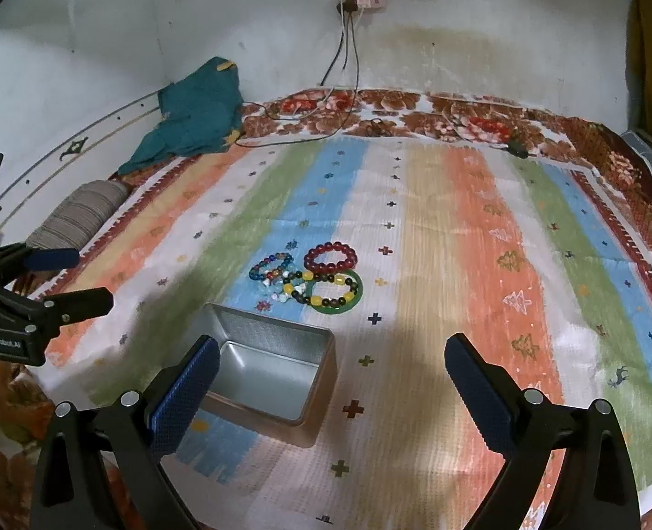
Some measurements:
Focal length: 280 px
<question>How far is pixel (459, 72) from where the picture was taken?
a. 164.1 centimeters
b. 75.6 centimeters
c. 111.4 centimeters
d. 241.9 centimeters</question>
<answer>b</answer>
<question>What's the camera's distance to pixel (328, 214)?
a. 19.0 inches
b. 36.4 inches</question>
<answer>a</answer>
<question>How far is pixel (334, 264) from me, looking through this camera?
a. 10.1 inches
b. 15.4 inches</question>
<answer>b</answer>
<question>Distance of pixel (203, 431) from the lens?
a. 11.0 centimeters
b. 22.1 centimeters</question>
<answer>b</answer>
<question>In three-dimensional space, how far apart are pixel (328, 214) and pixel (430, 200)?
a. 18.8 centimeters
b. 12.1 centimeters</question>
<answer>a</answer>
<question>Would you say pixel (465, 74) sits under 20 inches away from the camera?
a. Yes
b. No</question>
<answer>b</answer>
